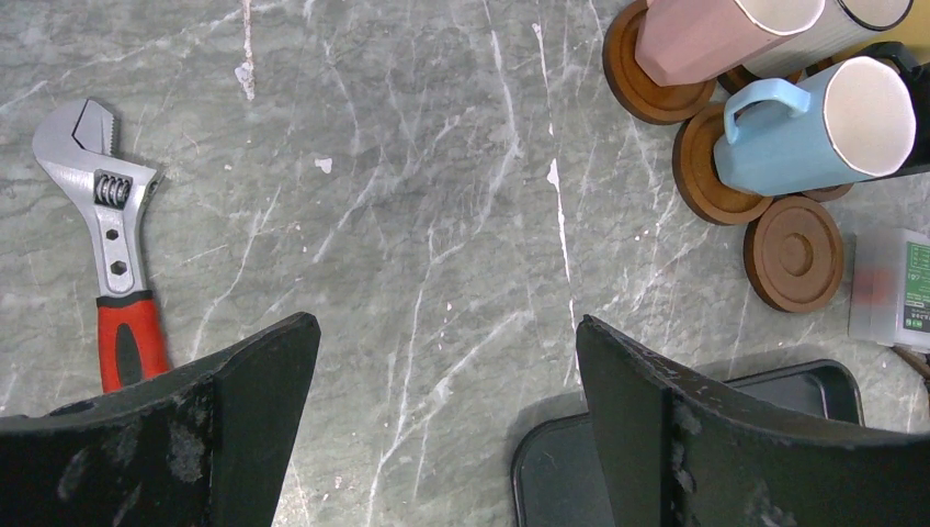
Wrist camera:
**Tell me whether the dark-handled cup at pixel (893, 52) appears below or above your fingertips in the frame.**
Above.

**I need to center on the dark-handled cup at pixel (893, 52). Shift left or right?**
Right.

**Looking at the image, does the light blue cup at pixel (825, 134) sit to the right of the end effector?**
Yes.

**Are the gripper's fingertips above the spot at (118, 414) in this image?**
Yes.

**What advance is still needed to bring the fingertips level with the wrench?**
137 millimeters.

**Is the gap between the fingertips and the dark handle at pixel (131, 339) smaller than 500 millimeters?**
Yes.

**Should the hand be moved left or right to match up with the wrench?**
Left.

